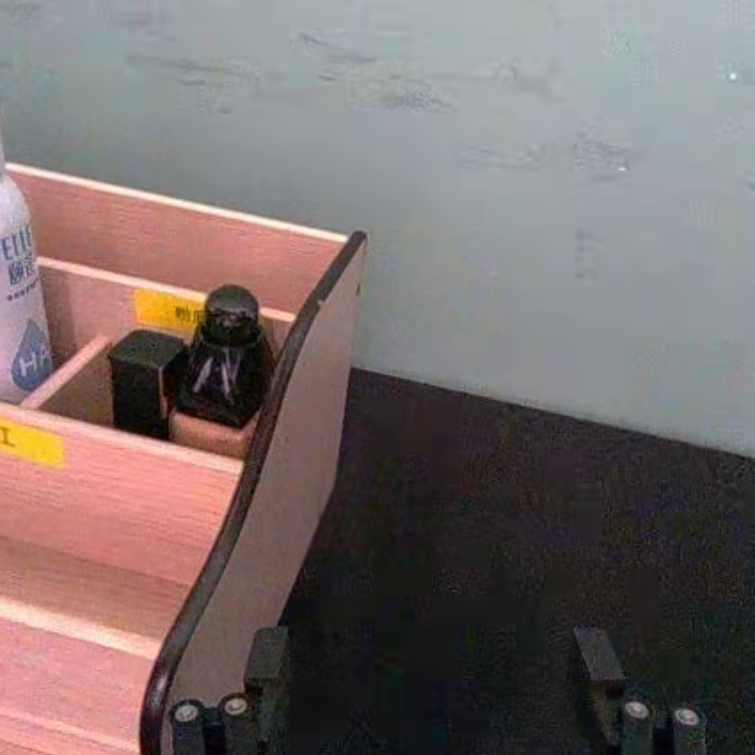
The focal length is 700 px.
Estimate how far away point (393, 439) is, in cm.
40.4
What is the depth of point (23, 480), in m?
0.230
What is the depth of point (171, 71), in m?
0.378
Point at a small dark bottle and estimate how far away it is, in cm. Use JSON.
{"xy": [222, 389], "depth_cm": 21.9}
